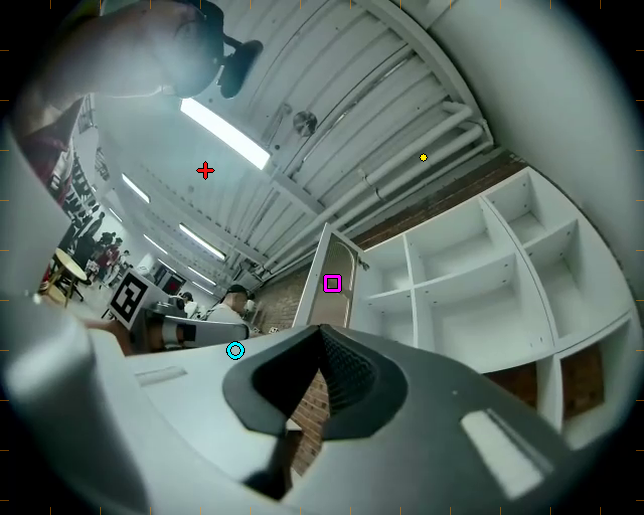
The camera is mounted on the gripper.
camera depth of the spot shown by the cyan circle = 5.1 cm
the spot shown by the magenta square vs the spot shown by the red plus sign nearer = the spot shown by the magenta square
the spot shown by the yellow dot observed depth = 111.0 cm
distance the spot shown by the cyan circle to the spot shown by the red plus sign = 274.7 cm
